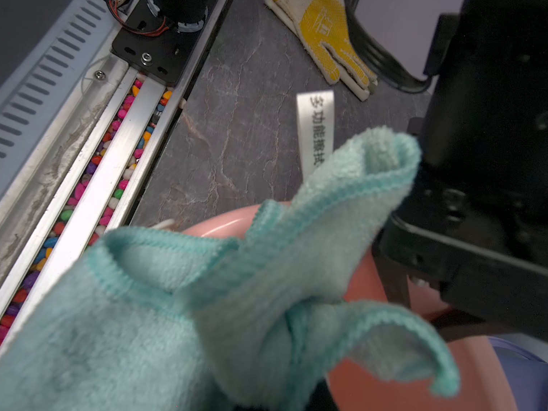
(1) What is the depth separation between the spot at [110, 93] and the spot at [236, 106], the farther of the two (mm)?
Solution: 66 millimeters
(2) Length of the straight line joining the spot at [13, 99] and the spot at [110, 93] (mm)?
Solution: 75 millimeters
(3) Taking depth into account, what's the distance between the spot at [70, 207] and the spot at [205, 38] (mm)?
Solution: 246 millimeters
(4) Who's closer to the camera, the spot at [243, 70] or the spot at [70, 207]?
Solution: the spot at [70, 207]
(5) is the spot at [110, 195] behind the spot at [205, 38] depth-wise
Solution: no
